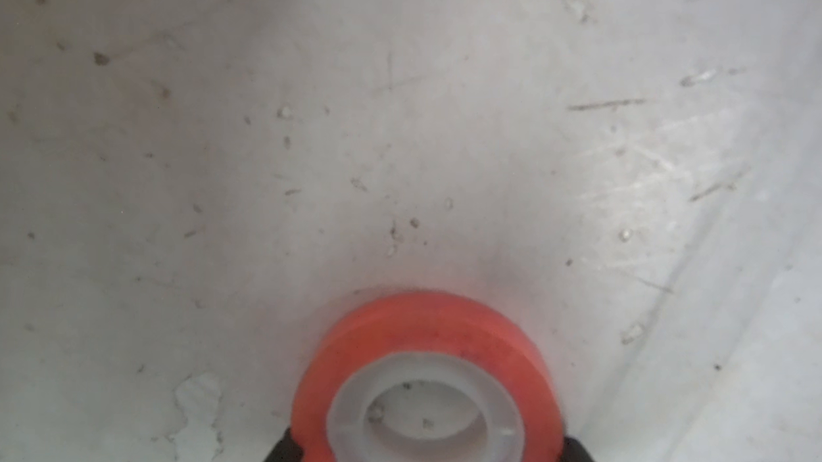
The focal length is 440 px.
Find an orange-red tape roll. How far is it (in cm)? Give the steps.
Location: (412, 321)
Edges: (304, 376), (558, 458)
Size in the image = √((558 − 304)² + (458 − 376)²) = 267 px
Real size ≈ 5.1 cm
Depth = focal length × real size / size in the image = 440 × 5.1 / 267 = 8.4 cm
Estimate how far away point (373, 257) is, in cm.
8.5
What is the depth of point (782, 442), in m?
0.09
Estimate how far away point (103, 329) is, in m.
0.10
